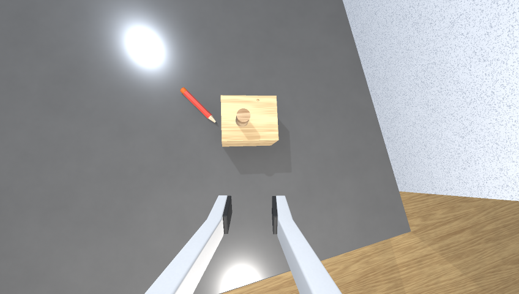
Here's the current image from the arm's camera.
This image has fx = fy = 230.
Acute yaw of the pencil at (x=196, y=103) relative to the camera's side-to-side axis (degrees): 44
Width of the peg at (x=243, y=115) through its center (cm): 1.9
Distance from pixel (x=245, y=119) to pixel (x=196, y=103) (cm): 12.5
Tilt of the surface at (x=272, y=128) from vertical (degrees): 90
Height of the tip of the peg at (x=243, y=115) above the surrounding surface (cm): 3.3
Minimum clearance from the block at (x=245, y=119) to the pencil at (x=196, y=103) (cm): 0.7
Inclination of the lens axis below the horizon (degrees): 79
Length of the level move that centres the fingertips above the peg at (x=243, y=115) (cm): 9.8
